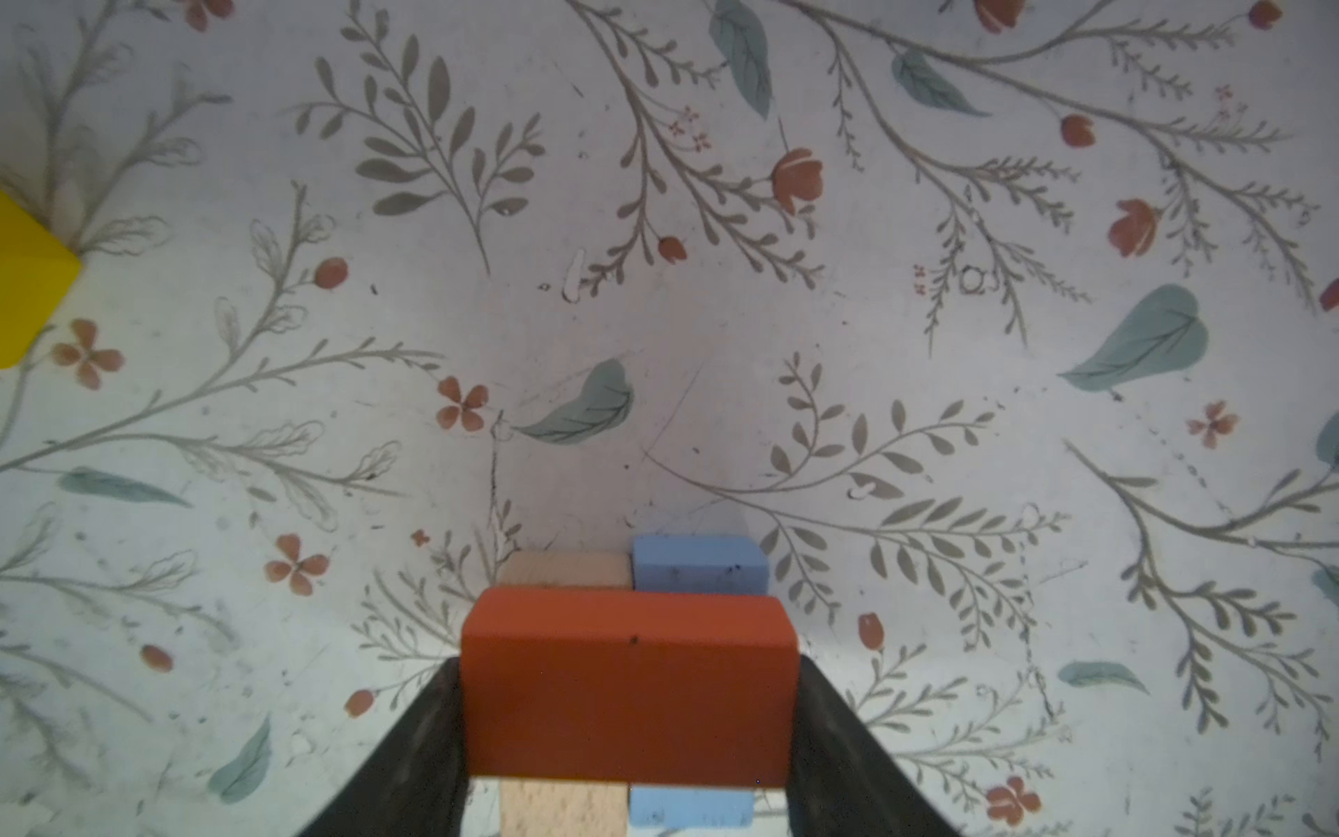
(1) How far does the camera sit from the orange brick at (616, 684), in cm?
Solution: 8.4 cm
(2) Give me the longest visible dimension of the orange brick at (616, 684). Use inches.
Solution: 2.3 in
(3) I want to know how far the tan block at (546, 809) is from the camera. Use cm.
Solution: 10.7 cm
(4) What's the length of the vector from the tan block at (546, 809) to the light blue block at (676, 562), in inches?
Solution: 2.4 in
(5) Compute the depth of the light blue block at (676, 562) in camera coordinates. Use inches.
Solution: 3.9 in
